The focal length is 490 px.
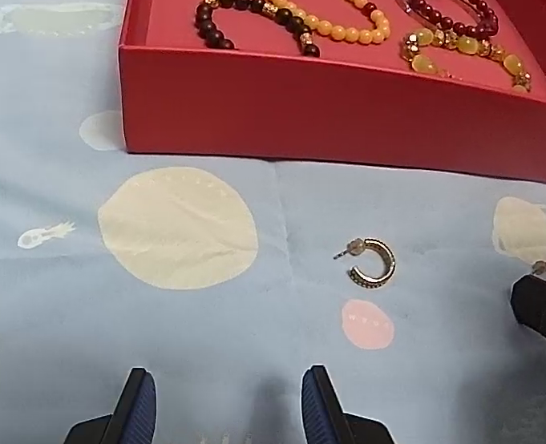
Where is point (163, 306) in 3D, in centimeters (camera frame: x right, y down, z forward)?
(-3.4, 2.6, 15.0)

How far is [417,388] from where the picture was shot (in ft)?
0.50

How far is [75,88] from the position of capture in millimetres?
192

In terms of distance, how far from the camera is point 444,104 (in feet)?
0.54

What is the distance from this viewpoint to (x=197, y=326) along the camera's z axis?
0.15 meters

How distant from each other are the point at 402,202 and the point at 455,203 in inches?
0.99

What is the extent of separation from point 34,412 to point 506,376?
0.523ft

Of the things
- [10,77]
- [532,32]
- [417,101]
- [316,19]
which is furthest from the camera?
[532,32]

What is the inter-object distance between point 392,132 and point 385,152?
1.1 centimetres

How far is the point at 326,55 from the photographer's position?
0.23 metres

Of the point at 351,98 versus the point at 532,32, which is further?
the point at 532,32

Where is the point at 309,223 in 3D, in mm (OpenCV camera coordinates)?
(13, 0, 177)

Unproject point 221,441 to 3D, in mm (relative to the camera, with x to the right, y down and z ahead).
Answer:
(-14, 63, 132)

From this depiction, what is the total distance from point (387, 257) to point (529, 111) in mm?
81

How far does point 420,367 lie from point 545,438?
0.06m

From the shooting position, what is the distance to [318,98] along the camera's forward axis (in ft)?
0.53

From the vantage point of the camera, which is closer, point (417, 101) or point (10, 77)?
point (417, 101)

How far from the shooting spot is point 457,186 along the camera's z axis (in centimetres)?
20.0

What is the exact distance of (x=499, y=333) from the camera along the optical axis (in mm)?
168

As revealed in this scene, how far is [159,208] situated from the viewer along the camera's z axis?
169 millimetres

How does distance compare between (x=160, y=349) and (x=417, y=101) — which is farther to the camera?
(x=417, y=101)

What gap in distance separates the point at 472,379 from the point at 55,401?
137mm

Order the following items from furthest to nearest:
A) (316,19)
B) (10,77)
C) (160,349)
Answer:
(316,19), (10,77), (160,349)
